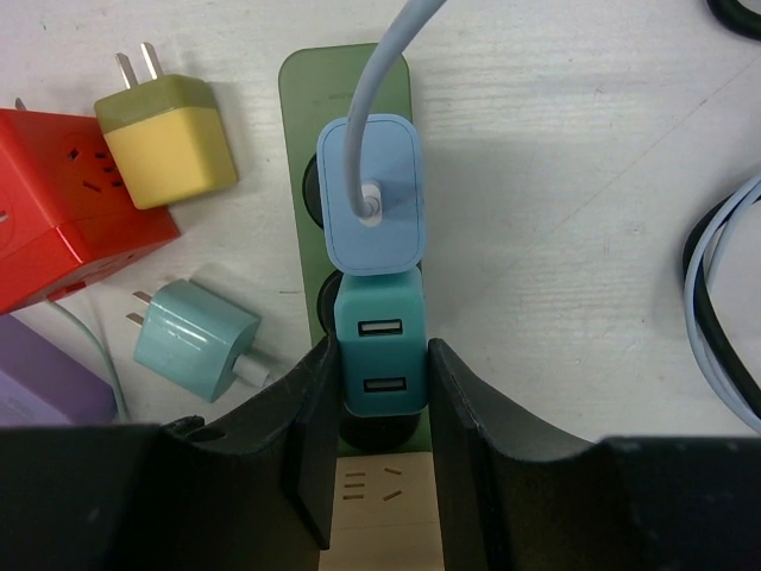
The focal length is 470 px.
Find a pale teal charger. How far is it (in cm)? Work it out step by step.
Location: (196, 339)
Edge pixels: (147, 314), (235, 360)
Size in pixels = sqrt((235 - 147)^2 + (360 - 314)^2) = 99 px
True size ≈ 4.3 cm
Depth = focal length * true size / size in pixels = 470 * 4.3 / 99 = 20.4 cm
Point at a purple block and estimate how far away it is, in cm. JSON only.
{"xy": [42, 381], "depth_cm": 23.0}
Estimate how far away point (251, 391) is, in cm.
23.9
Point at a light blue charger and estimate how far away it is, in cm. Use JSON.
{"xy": [371, 196], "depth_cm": 11.5}
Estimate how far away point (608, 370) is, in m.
0.204
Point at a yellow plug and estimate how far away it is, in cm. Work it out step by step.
Location: (167, 137)
Edge pixels: (106, 142), (217, 105)
Size in pixels = sqrt((217 - 106)^2 + (142 - 105)^2) = 117 px
True size ≈ 4.5 cm
Depth = focal length * true size / size in pixels = 470 * 4.5 / 117 = 18.1 cm
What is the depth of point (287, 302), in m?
0.220
